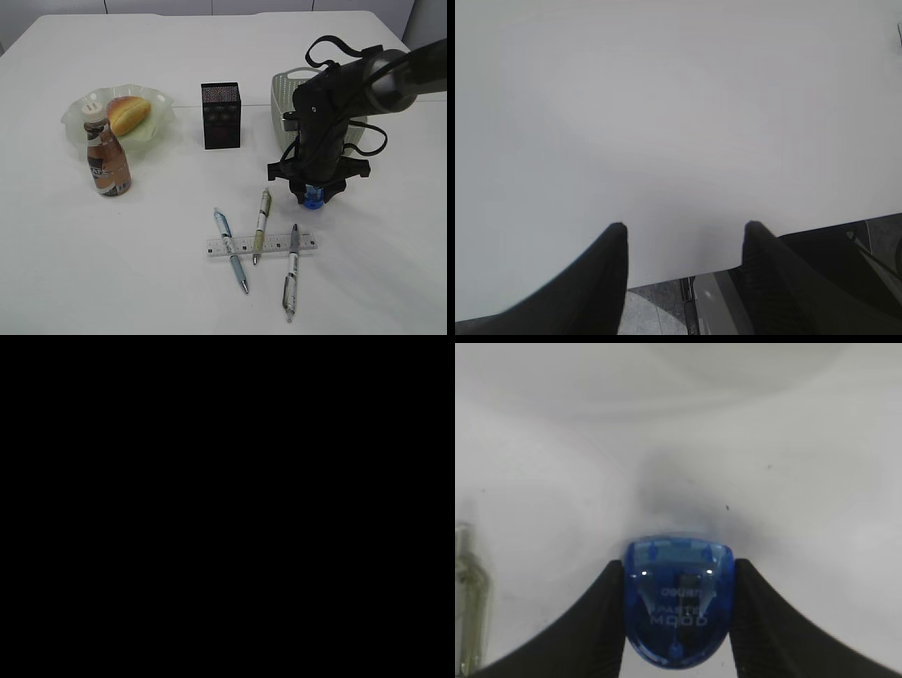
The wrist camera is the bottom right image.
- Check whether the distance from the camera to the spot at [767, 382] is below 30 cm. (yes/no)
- yes
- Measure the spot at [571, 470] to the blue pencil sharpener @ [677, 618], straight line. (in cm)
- 5.9 cm
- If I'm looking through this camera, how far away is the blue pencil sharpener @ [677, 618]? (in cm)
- 10.5 cm
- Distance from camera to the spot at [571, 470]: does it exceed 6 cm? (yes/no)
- yes
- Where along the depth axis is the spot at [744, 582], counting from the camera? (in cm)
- 9.7 cm
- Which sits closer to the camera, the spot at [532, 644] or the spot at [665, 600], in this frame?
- the spot at [532, 644]
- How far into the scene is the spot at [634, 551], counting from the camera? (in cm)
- 10.9 cm
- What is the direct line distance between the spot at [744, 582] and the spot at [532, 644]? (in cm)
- 5.6 cm
